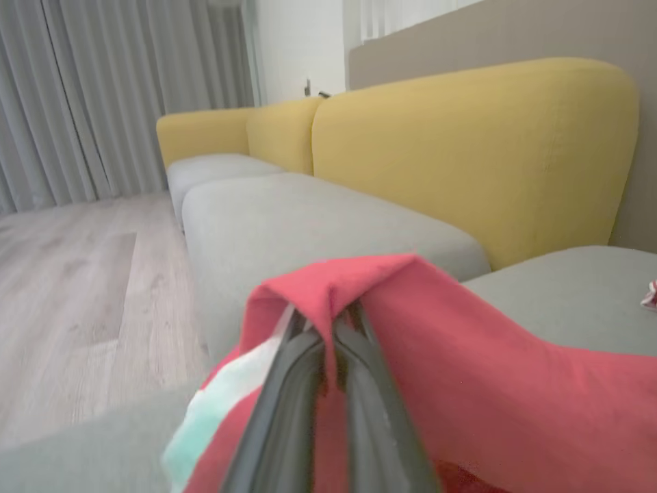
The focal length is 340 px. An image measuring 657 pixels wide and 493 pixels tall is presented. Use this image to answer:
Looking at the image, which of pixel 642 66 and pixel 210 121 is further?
pixel 210 121

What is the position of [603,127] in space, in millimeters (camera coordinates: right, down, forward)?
(520, -227, 628)

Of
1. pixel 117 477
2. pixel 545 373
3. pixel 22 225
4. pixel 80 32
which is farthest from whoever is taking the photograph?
pixel 80 32

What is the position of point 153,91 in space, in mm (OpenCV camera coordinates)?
(-1519, -1349, 2918)

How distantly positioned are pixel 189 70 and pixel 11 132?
1.486 metres

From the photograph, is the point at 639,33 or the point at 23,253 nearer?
the point at 639,33

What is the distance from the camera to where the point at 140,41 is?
277.6cm

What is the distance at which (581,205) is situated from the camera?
0.669m

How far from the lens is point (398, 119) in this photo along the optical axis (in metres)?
0.961

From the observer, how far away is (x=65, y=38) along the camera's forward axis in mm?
2554

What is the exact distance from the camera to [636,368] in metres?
0.173

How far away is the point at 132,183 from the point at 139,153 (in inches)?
11.04

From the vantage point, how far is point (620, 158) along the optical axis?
2.245 feet

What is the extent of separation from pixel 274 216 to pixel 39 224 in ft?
7.895

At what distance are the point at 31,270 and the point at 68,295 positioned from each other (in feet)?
1.546

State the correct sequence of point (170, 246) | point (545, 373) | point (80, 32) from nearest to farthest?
point (545, 373) → point (170, 246) → point (80, 32)

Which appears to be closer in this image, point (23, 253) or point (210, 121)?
point (23, 253)

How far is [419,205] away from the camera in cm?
93.0

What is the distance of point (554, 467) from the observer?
114 mm

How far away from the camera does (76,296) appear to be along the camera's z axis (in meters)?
1.257

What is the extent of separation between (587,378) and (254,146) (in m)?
2.439

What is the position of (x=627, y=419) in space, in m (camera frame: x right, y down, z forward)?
(0.137, 0.079, 0.144)

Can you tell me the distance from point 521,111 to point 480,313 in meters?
0.663
